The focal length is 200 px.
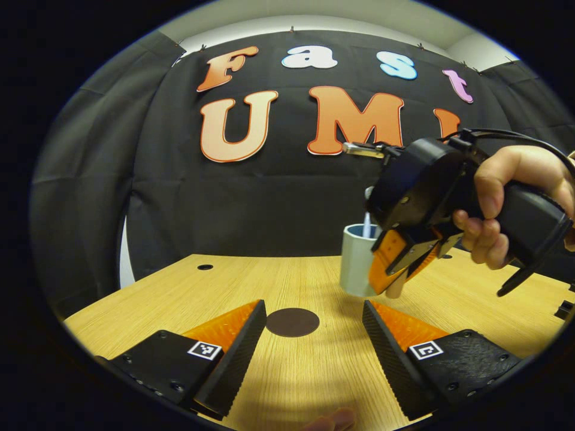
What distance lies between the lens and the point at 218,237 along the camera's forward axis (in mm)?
333

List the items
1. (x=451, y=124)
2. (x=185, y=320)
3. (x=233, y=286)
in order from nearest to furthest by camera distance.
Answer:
(x=185, y=320) → (x=233, y=286) → (x=451, y=124)

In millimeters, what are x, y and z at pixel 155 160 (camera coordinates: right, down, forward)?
(-254, -117, 287)

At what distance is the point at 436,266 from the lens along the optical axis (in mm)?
233

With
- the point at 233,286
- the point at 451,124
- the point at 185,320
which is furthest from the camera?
the point at 451,124

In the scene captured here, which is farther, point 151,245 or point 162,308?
point 151,245

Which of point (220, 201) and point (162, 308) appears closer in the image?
point (162, 308)

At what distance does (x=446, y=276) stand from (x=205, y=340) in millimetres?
294

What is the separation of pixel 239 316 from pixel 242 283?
0.14 meters

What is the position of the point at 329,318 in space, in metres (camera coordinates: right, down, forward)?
(0.036, 0.110, 0.154)

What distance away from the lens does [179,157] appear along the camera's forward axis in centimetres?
30.4

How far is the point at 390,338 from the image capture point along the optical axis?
67 mm

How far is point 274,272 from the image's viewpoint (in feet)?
0.89

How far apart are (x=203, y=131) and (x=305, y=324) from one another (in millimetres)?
362

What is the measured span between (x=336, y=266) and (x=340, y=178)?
163mm

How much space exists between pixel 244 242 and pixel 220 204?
0.286 feet

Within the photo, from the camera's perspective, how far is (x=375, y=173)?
0.29 meters

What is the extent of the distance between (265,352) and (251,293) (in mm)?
103

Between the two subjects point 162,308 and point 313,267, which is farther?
point 313,267

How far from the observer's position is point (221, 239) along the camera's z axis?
334 mm

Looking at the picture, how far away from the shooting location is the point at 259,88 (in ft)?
0.93

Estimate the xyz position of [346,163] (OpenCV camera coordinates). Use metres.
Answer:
(0.095, -0.099, 0.295)

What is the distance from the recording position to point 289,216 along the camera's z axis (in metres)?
0.32
